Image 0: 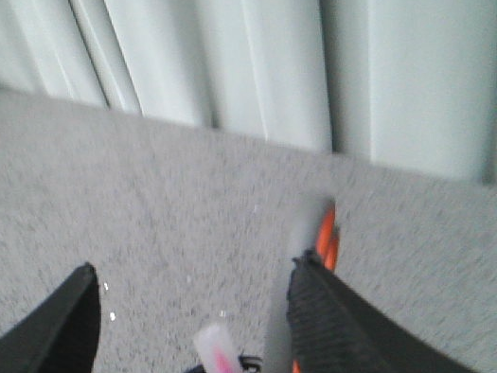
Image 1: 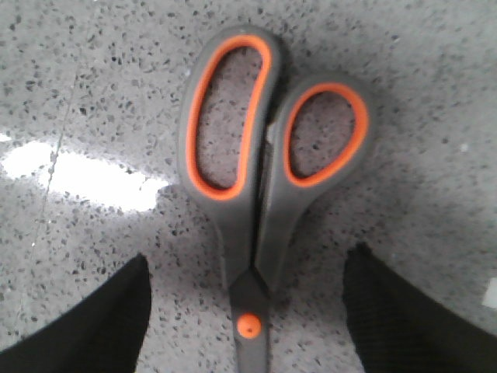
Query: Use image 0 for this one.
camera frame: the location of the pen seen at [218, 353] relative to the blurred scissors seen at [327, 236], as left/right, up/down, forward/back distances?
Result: Left 3.6 cm, down 5.7 cm and forward 4.0 cm.
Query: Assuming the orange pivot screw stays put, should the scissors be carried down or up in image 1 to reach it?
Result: Down.
